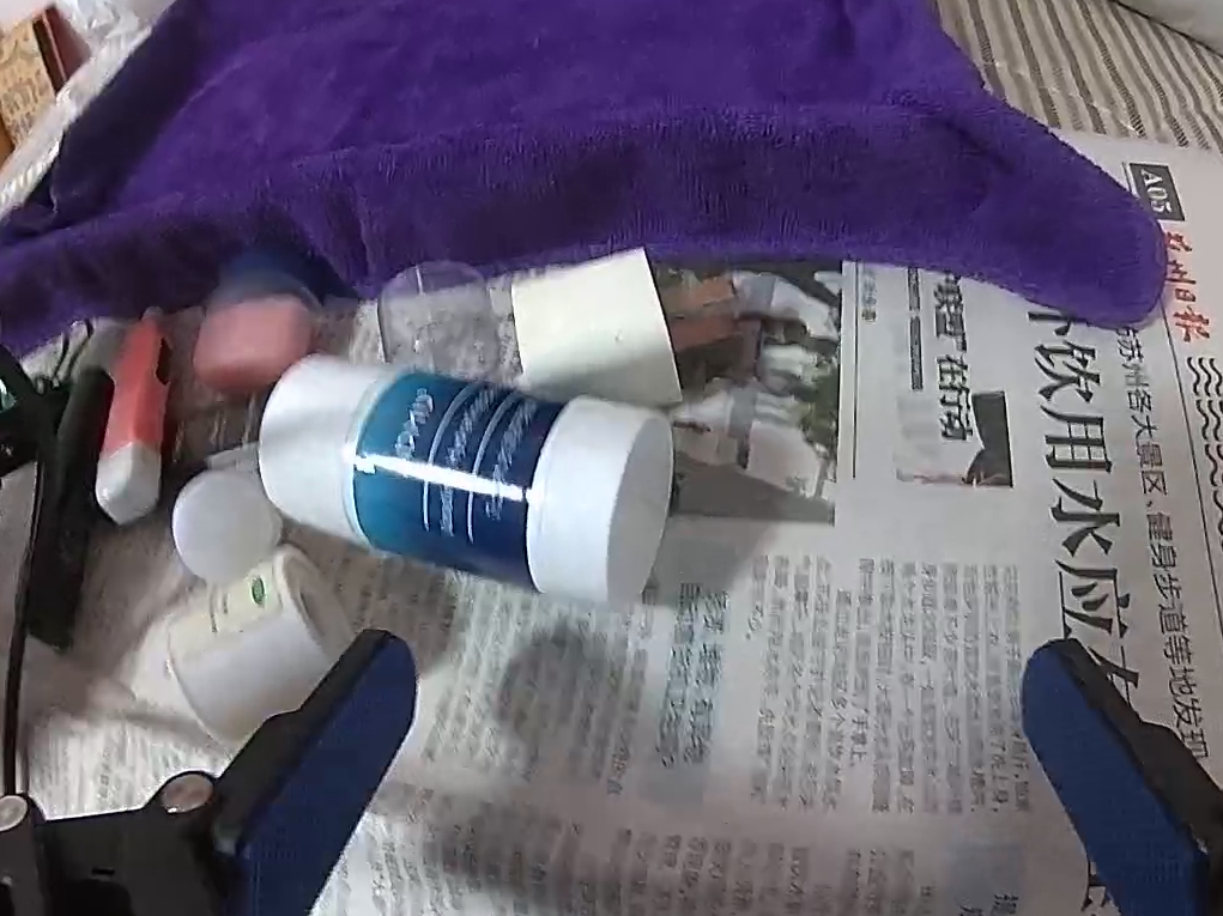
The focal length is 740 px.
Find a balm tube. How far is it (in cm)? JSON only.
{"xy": [460, 473], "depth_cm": 11.3}
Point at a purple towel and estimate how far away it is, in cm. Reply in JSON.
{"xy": [686, 56], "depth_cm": 21.1}
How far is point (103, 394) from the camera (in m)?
0.157
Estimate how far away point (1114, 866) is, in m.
0.071
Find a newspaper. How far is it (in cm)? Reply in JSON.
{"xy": [719, 873], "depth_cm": 10.5}
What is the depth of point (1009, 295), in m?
0.161
